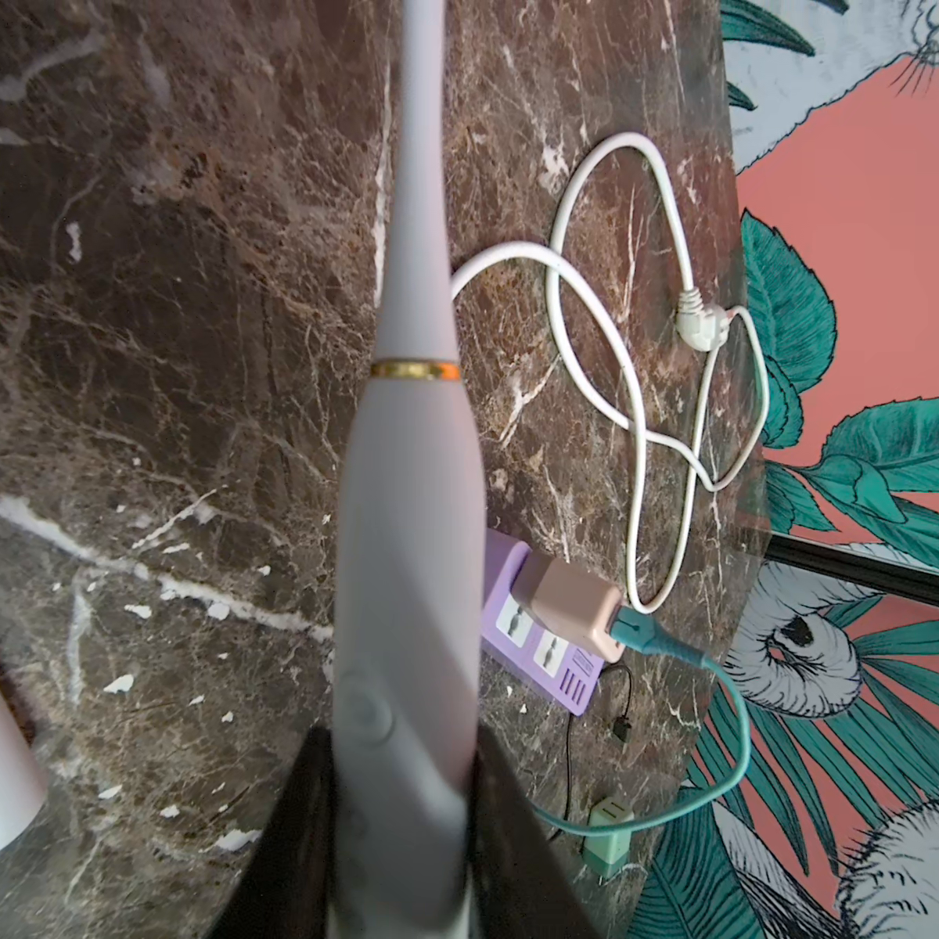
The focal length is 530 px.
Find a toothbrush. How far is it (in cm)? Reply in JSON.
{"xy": [411, 530], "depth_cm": 7.3}
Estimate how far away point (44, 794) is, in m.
0.144
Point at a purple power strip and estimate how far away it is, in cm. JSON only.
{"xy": [563, 670], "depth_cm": 31.7}
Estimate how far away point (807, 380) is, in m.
0.620
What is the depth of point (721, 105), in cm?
41.8
